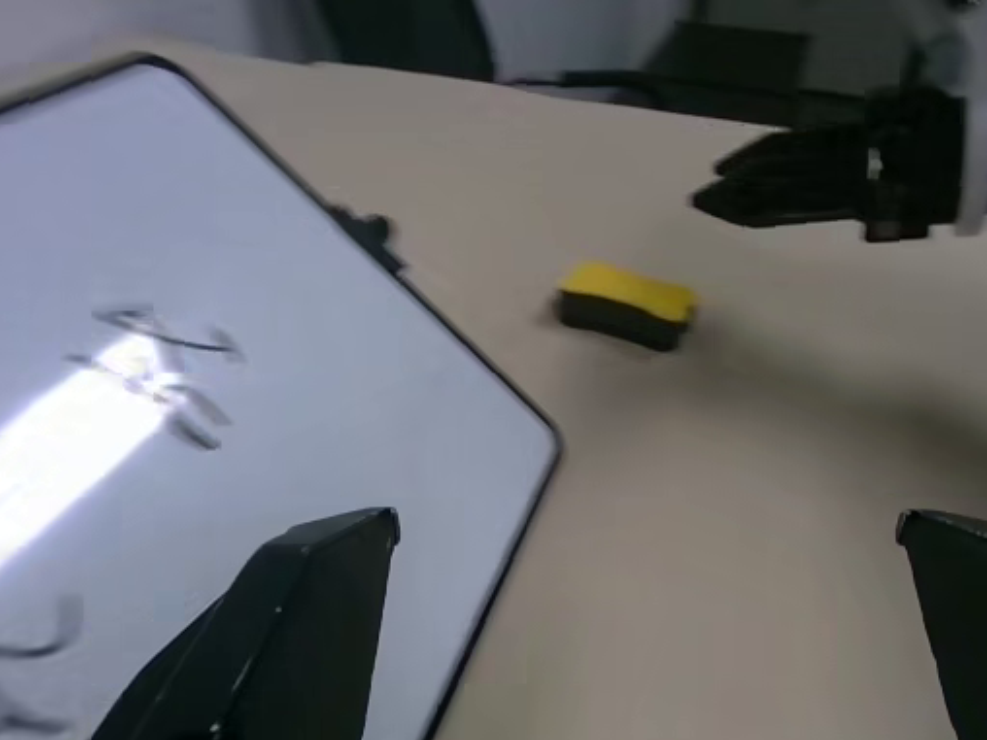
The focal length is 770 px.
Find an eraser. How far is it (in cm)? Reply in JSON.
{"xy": [628, 305], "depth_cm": 37.7}
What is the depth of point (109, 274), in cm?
20.3
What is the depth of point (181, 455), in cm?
19.8
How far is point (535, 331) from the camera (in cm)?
38.5
